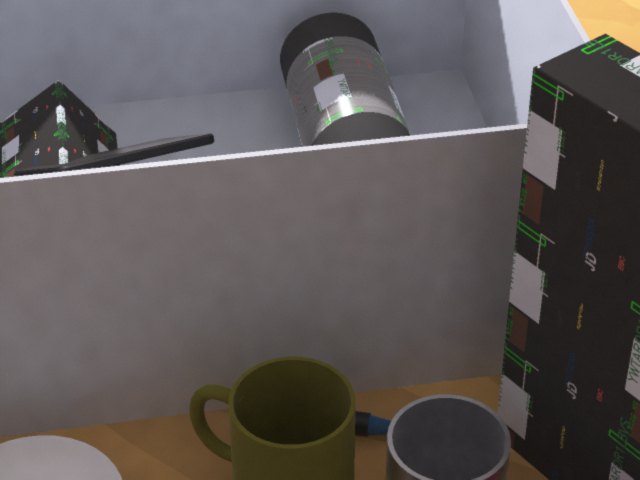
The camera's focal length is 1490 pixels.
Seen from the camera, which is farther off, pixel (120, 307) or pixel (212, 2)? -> pixel (212, 2)
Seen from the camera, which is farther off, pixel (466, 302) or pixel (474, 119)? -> pixel (474, 119)
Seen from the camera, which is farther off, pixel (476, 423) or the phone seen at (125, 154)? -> the phone seen at (125, 154)
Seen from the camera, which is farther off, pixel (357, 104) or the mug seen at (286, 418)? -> pixel (357, 104)
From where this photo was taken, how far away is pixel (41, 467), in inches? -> 39.5 inches
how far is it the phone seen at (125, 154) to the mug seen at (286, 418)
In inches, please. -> 9.9 inches
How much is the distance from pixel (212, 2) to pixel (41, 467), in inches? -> 18.8 inches
